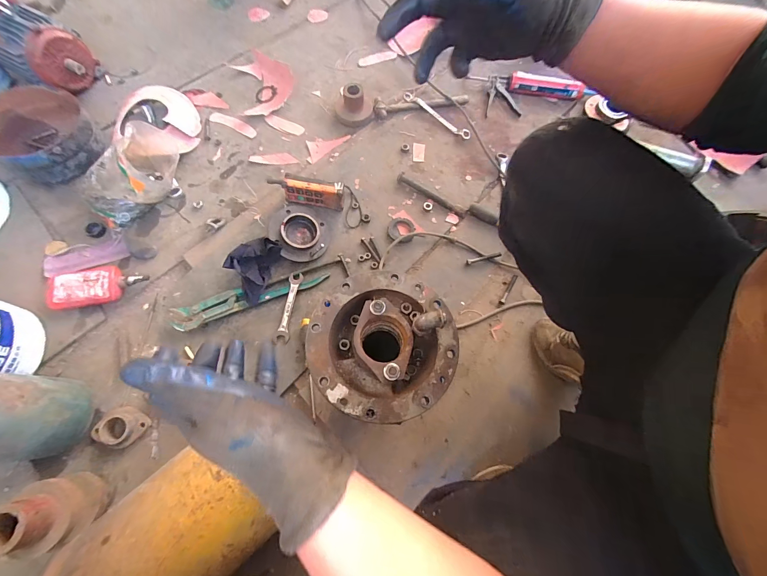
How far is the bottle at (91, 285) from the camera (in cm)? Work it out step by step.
Edges: (45, 298), (149, 276)
Physical span across the view ≈ 25.9 cm
Span in pixels = √((149 − 45)² + (298 − 276)²) = 106 px
Focal length ≈ 330 px
Distance from the camera = focal length × physical span / span in pixels = 330 × 25.9 / 106 = 80.6 cm
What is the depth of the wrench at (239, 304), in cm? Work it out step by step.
Edges: (170, 324), (329, 272)
Physical span across the view ≈ 41.2 cm
Span in pixels = √((329 − 170)² + (324 − 272)²) = 167 px
Distance from the camera = focal length × physical span / span in pixels = 330 × 41.2 / 167 = 81.4 cm
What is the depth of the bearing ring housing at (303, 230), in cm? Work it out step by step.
Edges: (267, 233), (331, 233)
Physical span across the view ≈ 16.6 cm
Span in pixels = 331 − 267 = 64 px
Distance from the camera = focal length × physical span / span in pixels = 330 × 16.6 / 64 = 85.6 cm
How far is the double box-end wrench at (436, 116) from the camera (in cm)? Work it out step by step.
Edges: (404, 94), (470, 138)
Physical span across the view ≈ 25.7 cm
Span in pixels = √((470 − 404)² + (138 − 94)²) = 79 px
Distance from the camera = focal length × physical span / span in pixels = 330 × 25.7 / 79 = 107.4 cm
